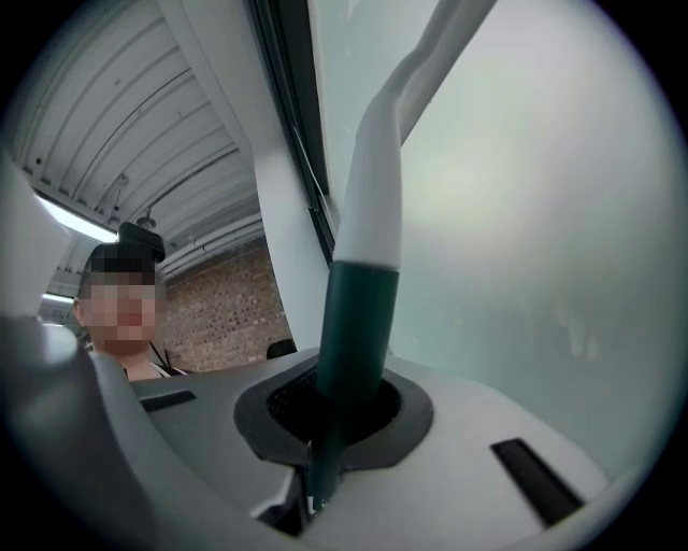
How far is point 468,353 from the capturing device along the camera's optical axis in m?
0.152

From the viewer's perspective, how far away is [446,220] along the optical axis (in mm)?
134

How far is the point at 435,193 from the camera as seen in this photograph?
133 mm

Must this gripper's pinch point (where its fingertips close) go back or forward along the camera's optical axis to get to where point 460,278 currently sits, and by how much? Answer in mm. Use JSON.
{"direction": "forward", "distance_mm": 34}

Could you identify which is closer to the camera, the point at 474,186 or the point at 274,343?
the point at 474,186

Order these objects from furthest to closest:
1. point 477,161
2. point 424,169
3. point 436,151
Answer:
1. point 424,169
2. point 436,151
3. point 477,161

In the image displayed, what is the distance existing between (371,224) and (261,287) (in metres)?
2.021

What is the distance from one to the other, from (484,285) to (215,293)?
8.128 feet

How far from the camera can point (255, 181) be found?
150.2 centimetres

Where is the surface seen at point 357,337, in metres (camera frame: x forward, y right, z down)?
(0.065, 0.006, 0.027)

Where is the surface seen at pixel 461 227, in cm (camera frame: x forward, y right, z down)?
(11.9, 10.3, -3.8)

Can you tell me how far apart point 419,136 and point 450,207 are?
73 millimetres

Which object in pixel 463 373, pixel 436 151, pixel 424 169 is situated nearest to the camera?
pixel 436 151

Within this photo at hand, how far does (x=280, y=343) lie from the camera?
5.446ft

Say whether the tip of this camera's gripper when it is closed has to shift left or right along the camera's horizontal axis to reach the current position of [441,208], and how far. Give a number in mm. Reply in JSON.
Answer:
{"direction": "right", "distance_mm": 101}

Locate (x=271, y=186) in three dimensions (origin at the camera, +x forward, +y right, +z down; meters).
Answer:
(0.803, -0.390, -0.473)

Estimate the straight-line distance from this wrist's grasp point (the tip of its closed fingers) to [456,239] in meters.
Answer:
0.142

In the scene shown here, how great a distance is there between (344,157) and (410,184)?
0.245 m

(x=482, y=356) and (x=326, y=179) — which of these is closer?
(x=482, y=356)

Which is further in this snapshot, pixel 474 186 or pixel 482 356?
pixel 482 356

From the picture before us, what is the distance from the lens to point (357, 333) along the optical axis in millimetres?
65

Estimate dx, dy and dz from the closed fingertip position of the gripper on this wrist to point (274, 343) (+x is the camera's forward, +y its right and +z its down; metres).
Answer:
(1.568, -0.750, 0.756)

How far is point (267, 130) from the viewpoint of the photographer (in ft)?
2.721

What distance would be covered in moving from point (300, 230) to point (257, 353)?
171.2 centimetres

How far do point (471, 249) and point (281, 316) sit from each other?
1916mm

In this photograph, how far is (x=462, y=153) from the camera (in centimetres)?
8.7

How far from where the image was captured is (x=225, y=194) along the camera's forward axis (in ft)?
4.828
